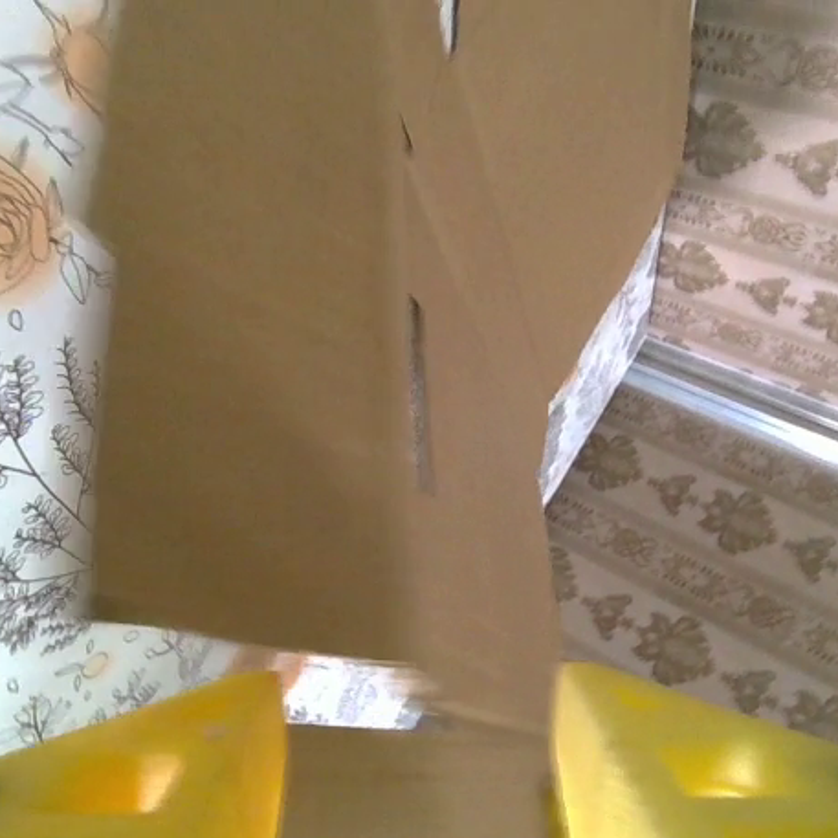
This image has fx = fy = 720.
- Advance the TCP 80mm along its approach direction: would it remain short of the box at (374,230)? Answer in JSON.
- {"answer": true}
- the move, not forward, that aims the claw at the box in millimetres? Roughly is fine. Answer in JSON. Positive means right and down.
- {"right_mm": -13, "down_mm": -34}
